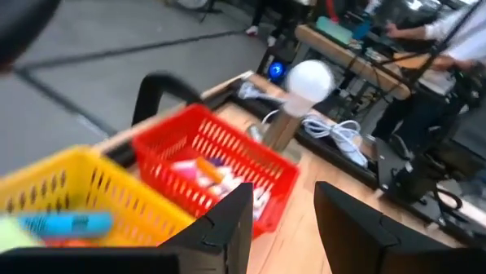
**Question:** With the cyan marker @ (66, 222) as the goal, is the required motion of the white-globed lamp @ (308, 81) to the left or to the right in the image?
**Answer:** Left

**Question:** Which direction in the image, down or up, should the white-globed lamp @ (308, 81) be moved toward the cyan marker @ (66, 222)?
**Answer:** Down

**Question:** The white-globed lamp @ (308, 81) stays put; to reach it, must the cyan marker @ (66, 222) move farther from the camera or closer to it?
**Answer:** Farther

